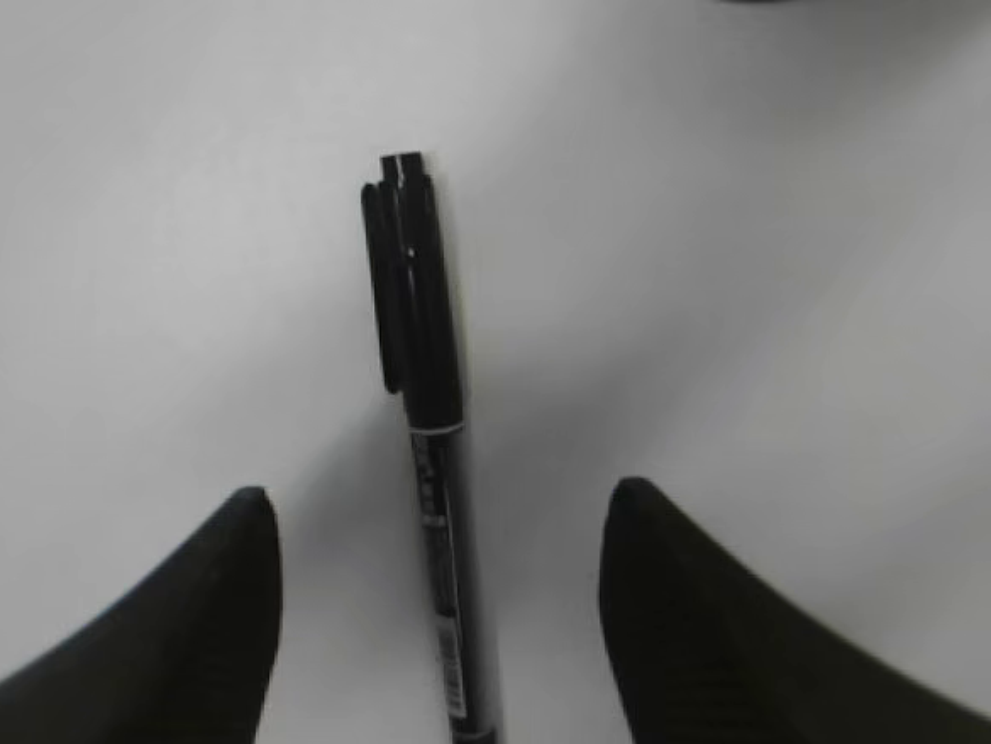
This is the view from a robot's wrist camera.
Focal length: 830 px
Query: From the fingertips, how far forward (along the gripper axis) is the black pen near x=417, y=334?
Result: 3.7 centimeters ahead.
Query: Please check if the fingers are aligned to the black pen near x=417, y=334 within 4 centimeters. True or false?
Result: true
